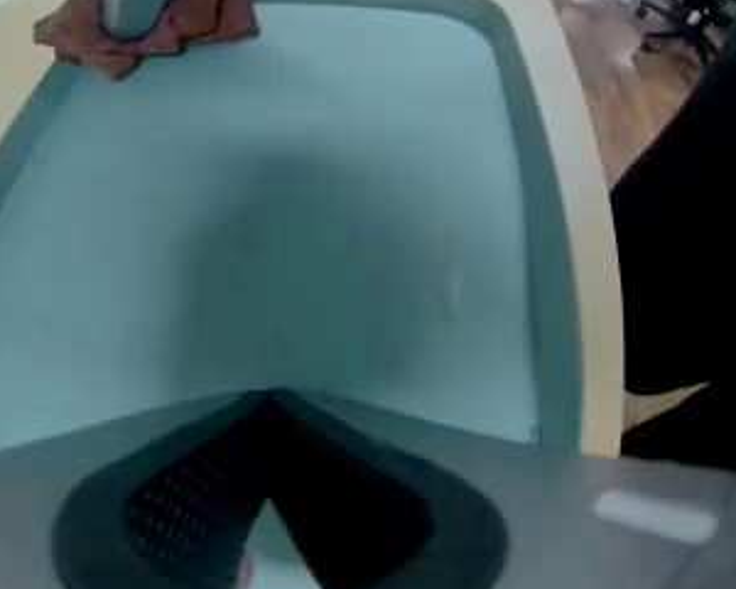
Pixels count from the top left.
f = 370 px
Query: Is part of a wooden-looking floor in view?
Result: Yes, some wooden-looking floor shows at the right side of the photo.
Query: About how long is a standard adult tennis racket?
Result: About 68 cm.
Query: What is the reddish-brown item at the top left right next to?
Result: It is right next to a smooth, rounded grey-teal object at the edge of the tray.
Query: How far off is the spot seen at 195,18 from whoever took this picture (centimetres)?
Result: 12.6
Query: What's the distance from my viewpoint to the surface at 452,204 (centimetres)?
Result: 14.3
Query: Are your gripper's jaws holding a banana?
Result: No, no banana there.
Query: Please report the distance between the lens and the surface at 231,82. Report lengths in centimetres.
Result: 14.7
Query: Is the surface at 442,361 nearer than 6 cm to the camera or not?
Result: No
